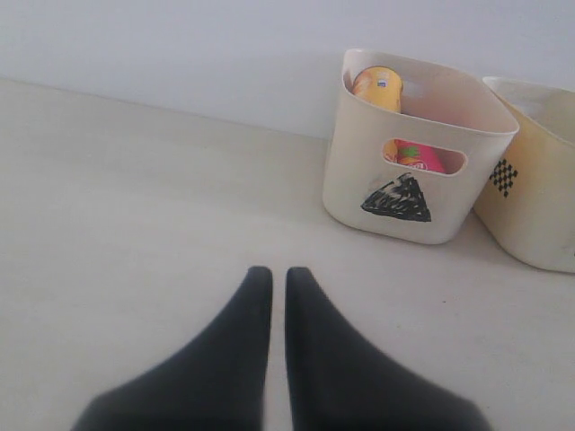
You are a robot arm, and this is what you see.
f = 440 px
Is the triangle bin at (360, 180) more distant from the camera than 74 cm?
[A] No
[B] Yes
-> A
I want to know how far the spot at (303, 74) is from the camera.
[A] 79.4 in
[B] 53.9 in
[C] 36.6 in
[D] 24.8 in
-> D
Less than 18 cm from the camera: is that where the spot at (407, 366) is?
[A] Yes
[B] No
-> B
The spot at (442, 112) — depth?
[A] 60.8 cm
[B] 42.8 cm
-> A
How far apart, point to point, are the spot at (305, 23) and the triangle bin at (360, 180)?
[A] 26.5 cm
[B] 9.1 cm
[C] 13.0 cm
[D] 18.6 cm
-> A
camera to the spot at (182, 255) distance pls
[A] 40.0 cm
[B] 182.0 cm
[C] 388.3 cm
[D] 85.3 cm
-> A
